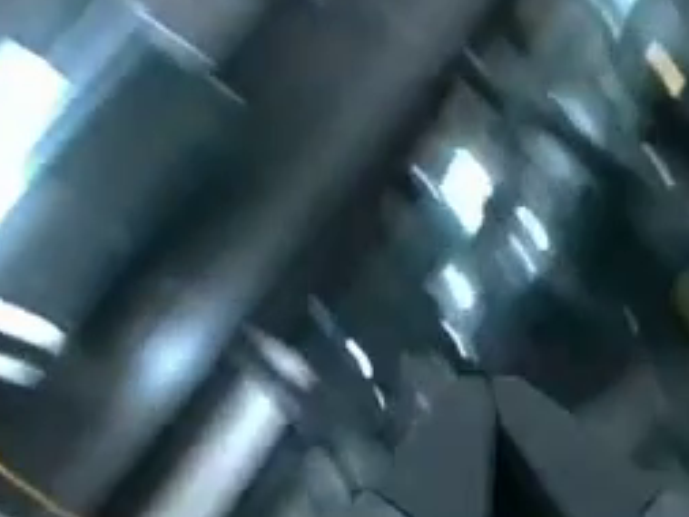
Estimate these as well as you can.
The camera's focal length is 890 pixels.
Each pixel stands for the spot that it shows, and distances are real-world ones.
1. Distance of the spot at pixel x=145, y=96 relative to the spot at pixel x=494, y=306?
The distance separating the spot at pixel x=494, y=306 and the spot at pixel x=145, y=96 is roughly 1.77 m.
2. Please tell me the depth of the spot at pixel x=145, y=96 as seen from the camera.
The distance between the lens and the spot at pixel x=145, y=96 is 3.84 m.
3. Does the spot at pixel x=61, y=382 lie beyond 7.7 m of the camera? Return a boolean.
false
4. closest to cam between the spot at pixel x=398, y=55 and the spot at pixel x=6, y=325?
For the spot at pixel x=398, y=55 versus the spot at pixel x=6, y=325, closer to the camera is the spot at pixel x=6, y=325.
5. distance from the spot at pixel x=6, y=325 to the spot at pixel x=398, y=55?
Straight-line distance, the spot at pixel x=6, y=325 to the spot at pixel x=398, y=55: 2.12 m.
